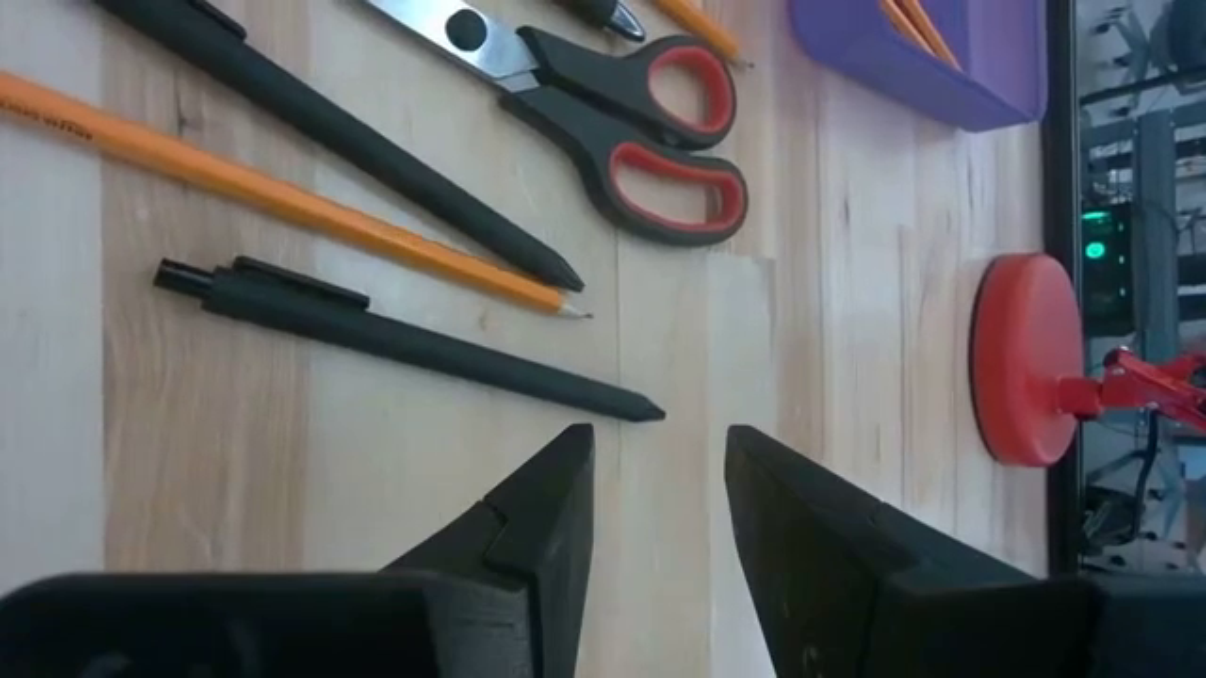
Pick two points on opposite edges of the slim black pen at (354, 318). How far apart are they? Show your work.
Physical size ≈ 13.5 cm
Edges: (159, 266), (643, 395)
Size in the image = sqrt((643 - 159)^2 + (395 - 266)^2) = 501 px
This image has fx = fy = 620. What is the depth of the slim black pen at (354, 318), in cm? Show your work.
Distance = focal length * physical size / size in the image = 620 * 13.5 / 501 = 16.7 cm
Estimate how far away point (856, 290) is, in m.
0.30
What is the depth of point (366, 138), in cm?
14.6
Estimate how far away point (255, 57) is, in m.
0.13
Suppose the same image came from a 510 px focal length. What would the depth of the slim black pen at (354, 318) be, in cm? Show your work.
Distance = focal length * physical size / size in the image = 510 * 13.5 / 501 = 13.7 cm
